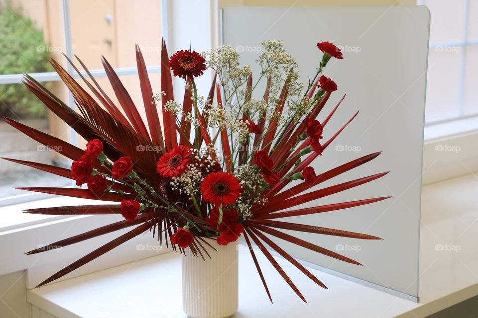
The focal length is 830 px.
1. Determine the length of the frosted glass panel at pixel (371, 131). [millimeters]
693
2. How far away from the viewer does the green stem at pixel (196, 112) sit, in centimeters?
166.3
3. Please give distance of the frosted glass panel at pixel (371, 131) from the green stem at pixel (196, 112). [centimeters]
49.3
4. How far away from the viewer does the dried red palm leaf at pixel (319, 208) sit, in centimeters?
172.3
